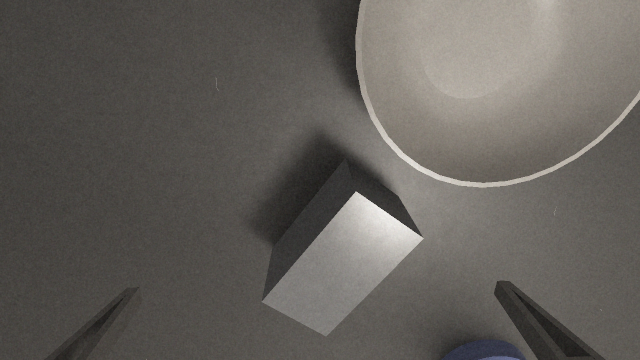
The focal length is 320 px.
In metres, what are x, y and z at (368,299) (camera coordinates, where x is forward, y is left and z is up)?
(0.276, -0.042, -0.104)

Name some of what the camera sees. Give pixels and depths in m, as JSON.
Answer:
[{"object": "bowl", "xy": [496, 82], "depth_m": 0.206}, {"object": "block", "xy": [338, 249], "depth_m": 0.186}]

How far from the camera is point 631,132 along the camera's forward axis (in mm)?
225

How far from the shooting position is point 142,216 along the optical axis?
24.0 centimetres

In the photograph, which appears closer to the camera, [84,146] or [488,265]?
[84,146]

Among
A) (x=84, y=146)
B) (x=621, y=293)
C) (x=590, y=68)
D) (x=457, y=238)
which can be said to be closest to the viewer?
(x=590, y=68)

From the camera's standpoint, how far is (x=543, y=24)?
0.632ft

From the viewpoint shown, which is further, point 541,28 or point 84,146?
point 84,146

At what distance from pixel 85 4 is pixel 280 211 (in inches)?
6.93

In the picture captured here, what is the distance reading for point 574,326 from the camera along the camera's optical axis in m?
0.294

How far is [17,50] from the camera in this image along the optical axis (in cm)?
19.5

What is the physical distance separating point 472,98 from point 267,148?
0.142 metres

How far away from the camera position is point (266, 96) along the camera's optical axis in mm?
209

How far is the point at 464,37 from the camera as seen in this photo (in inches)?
7.68

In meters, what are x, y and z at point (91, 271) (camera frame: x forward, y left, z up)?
(0.258, 0.186, -0.074)

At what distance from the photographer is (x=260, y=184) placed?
233mm

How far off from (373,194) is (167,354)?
0.254 meters

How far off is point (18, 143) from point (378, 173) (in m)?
0.250
